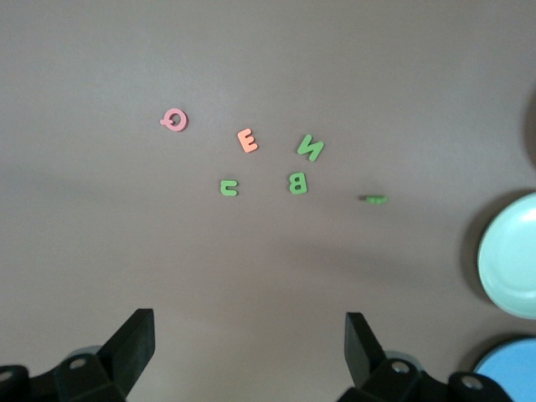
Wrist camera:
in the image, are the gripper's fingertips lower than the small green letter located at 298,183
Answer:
yes
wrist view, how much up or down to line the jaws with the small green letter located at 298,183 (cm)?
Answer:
6.5 up
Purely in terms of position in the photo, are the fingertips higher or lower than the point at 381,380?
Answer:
higher
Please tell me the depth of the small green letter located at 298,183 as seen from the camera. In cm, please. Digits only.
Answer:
49.4
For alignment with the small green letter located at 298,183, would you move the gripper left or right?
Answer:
right
